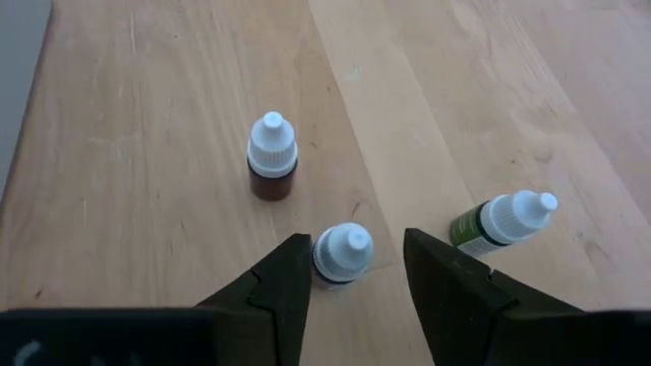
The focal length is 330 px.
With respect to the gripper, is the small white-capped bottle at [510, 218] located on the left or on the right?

right

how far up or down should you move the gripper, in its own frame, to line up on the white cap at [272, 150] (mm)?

up by 30 mm

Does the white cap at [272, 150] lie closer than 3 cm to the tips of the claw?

no

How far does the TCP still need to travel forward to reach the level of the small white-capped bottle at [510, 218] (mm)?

6 mm

